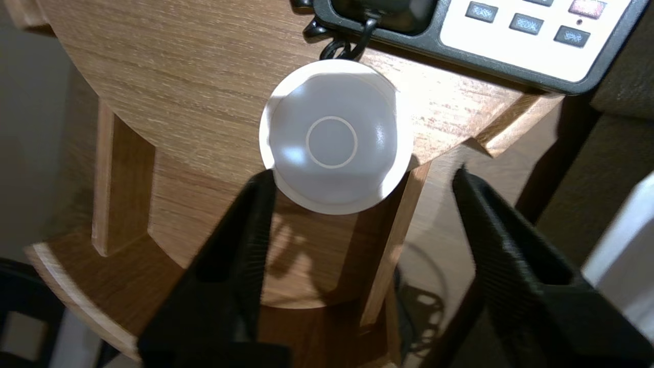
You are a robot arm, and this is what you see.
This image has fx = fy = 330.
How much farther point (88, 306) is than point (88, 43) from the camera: 5 centimeters.
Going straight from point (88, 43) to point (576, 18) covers 30 centimeters.
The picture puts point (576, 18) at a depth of 16 centimeters.
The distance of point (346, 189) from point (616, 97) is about 63 centimeters.
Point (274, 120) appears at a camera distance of 17 centimeters.
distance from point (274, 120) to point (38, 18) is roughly 20 centimeters
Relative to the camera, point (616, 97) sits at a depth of 55 centimeters.
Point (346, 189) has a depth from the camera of 17 centimeters.
